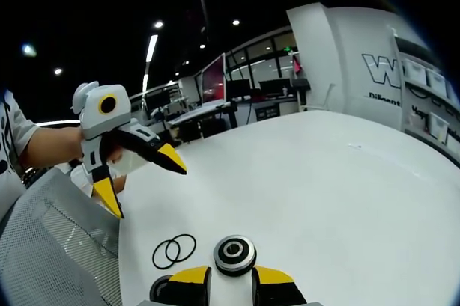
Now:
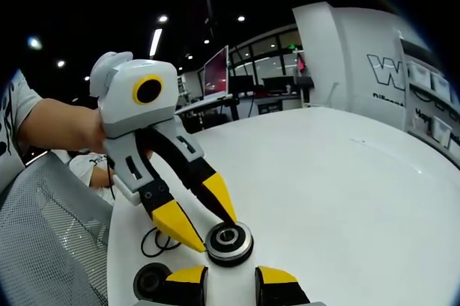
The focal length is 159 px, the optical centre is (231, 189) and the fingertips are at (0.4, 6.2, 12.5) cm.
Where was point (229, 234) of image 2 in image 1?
[235, 247]
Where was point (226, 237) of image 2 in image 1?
[232, 250]
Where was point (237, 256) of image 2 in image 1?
[242, 267]
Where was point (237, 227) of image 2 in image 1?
[242, 241]
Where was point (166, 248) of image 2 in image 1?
[177, 260]
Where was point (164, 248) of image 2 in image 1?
[175, 261]
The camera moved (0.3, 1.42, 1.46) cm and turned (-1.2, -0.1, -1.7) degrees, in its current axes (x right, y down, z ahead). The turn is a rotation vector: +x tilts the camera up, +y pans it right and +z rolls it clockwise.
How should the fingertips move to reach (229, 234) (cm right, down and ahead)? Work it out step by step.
In image 1: (235, 247)
Lens distortion: small
With the camera's turn undone = (235, 247) rotated by (1.2, 0.1, 1.7) degrees = (234, 243)
Parallax in y = 243 − 234 = 9 px, too small to triangulate
Depth ≈ 13.4 cm
Right of the camera = (x − centre x) × depth ÷ focal length = (229 − 231) × 13.4 ÷ 159 = -0.2 cm
Down from the camera = (y − centre y) × depth ÷ focal length = (234 − 189) × 13.4 ÷ 159 = 3.8 cm
From the fingertips = (right, down, depth) − fingertips = (-0.2, 3.8, 13.4) − (0.4, 6.2, 12.5) = (-0.6, -2.4, 0.9) cm
Is that point where the fingertips would close? no
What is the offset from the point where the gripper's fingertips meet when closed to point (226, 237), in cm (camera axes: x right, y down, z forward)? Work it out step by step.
In image 1: (232, 250)
Lens distortion: small
With the camera's turn undone = (232, 250) rotated by (1.2, 0.1, 1.7) degrees = (231, 246)
Parallax in y = 246 − 237 = 9 px, too small to triangulate
Depth ≈ 13.2 cm
Right of the camera = (x − centre x) × depth ÷ focal length = (226 − 231) × 13.2 ÷ 159 = -0.4 cm
Down from the camera = (y − centre y) × depth ÷ focal length = (237 − 189) × 13.2 ÷ 159 = 4.0 cm
From the fingertips = (right, down, depth) − fingertips = (-0.4, 4.0, 13.2) − (0.4, 6.2, 12.5) = (-0.8, -2.2, 0.7) cm
Is that point where the fingertips would close? no
